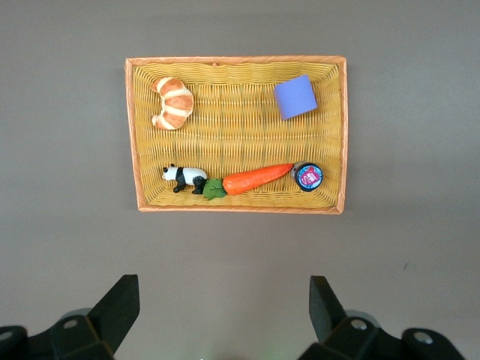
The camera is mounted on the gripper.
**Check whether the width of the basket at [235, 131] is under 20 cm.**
No

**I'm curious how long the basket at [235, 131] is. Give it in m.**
Approximately 0.398 m

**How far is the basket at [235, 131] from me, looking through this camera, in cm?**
Approximately 58.7 cm

